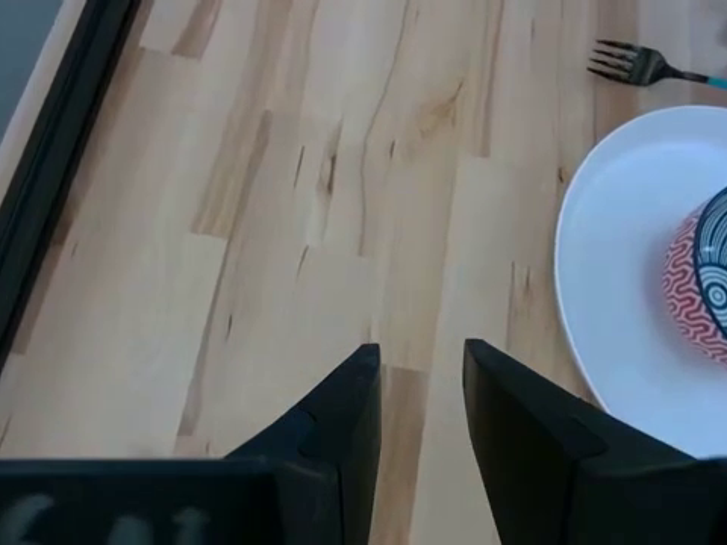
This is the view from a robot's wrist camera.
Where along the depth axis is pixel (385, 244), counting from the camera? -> roughly 30.4 centimetres
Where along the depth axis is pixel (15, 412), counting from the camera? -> roughly 25.0 centimetres
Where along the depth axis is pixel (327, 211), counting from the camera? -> roughly 30.5 centimetres
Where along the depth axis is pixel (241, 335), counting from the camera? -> roughly 27.6 centimetres
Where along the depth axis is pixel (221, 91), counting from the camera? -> roughly 31.8 centimetres
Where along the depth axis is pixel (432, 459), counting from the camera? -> roughly 27.1 centimetres
